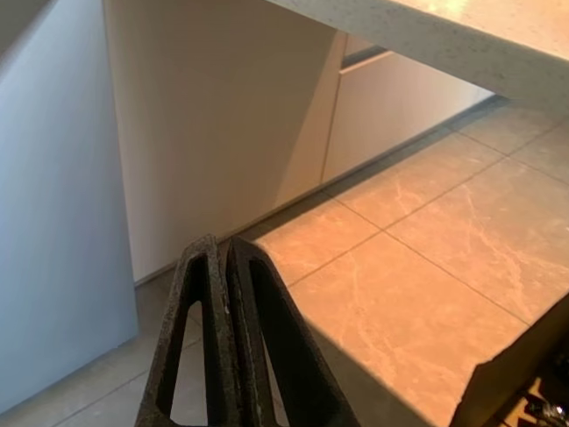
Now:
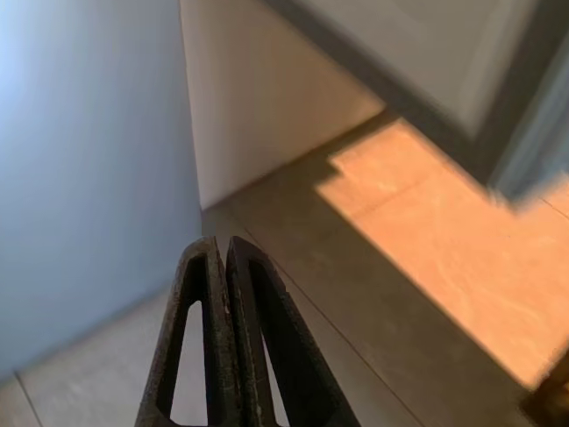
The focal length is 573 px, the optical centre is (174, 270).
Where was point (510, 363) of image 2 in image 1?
[433, 417]
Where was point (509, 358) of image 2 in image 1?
[432, 413]
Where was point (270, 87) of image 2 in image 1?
[196, 166]
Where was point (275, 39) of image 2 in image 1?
[199, 122]
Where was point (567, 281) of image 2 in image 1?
[475, 342]
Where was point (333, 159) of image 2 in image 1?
[257, 240]
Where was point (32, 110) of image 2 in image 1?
out of view
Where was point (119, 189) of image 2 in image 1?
[54, 252]
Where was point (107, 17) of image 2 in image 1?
[45, 86]
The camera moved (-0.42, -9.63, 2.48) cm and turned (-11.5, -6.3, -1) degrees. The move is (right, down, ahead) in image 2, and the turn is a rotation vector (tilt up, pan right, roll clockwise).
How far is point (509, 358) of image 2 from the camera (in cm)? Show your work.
Same point in image 1: (432, 413)
Lens distortion: small
Corrected for the turn = (432, 413) rotated by (11.5, 6.3, 1) degrees = (501, 305)
Parallax in y = 305 − 358 = -53 px
Pixels from centre = 305 − 270 = 35 px
Depth = (focal length × move down − pixels from centre × move ahead) / parallax = (573 × (-9.63) − 35 × 2.48) / (-53) = (-5517.99 − 86.8) / (-53) = -5604.79 / (-53) = 105.8 cm
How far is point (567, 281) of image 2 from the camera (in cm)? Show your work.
Same point in image 1: (475, 342)
Lens distortion: small
Corrected for the turn = (475, 342) rotated by (11.5, 6.3, 1) degrees = (558, 234)
Parallax in y = 234 − 281 = -47 px
Pixels from centre = 234 − 270 = -36 px
Depth = (focal length × move down − pixels from centre × move ahead) / parallax = (573 × (-9.63) − (-36) × 2.48) / (-47) = (-5517.99 − (-89.28)) / (-47) = -5428.71 / (-47) = 115.5 cm
